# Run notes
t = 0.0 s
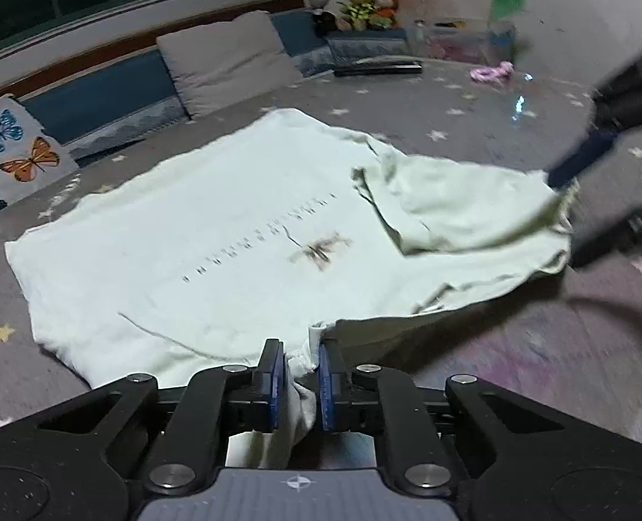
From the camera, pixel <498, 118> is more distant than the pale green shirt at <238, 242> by 14.4 centimetres.
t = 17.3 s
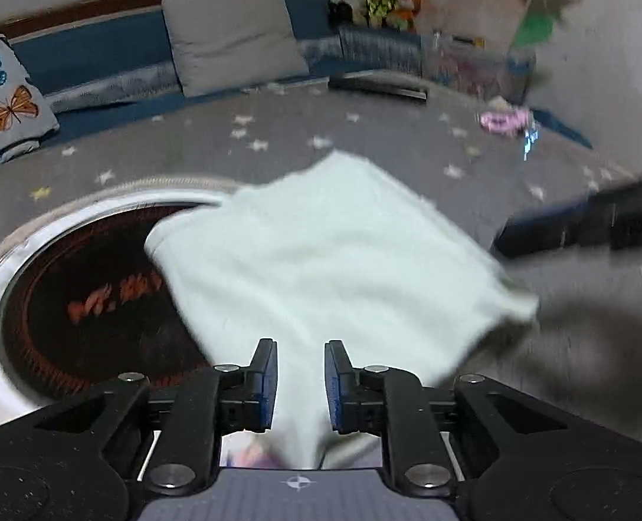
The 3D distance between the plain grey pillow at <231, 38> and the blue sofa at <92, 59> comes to 59.7 centimetres.
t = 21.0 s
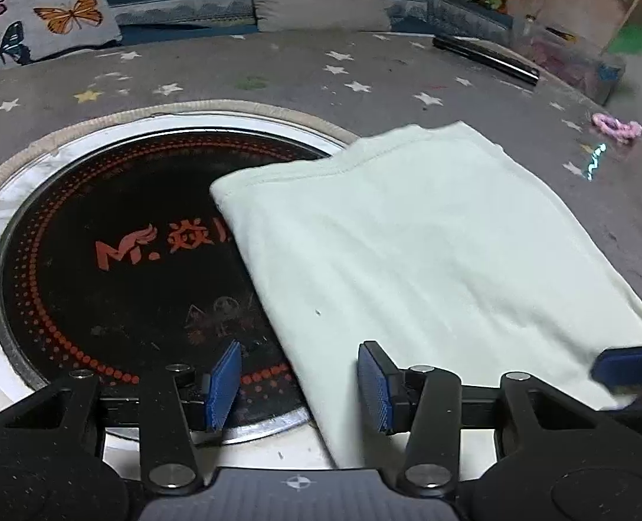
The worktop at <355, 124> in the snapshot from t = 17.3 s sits 54.4 centimetres from the camera.
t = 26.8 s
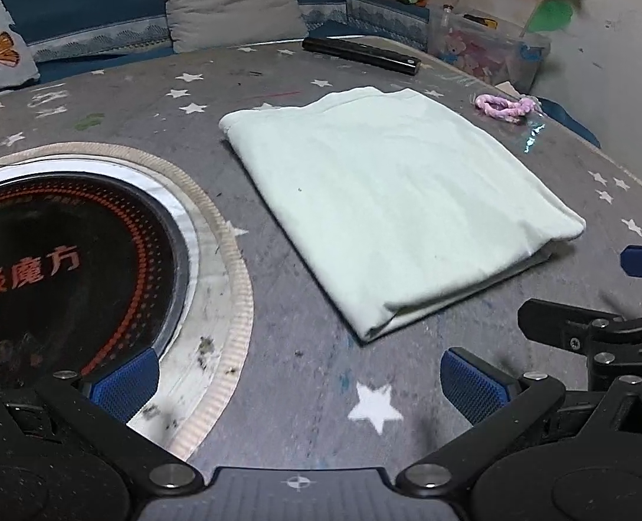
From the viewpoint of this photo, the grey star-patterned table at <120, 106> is 37.4 centimetres away.
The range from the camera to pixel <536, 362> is 20.8 centimetres.
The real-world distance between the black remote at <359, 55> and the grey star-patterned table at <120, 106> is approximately 31.6 centimetres.
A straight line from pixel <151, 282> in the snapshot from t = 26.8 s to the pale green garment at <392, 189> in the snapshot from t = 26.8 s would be 15.4 centimetres long.
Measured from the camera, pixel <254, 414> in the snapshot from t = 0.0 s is 10.1 centimetres away.
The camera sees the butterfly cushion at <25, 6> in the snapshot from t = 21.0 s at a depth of 99.8 centimetres.
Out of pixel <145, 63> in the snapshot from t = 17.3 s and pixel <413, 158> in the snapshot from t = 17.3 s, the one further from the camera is pixel <145, 63> in the snapshot from t = 17.3 s.
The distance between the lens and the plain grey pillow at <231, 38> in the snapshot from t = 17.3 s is 166.1 centimetres.
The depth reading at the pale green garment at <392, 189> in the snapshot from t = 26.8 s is 27.1 centimetres.
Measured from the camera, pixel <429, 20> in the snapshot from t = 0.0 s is 176.4 centimetres away.
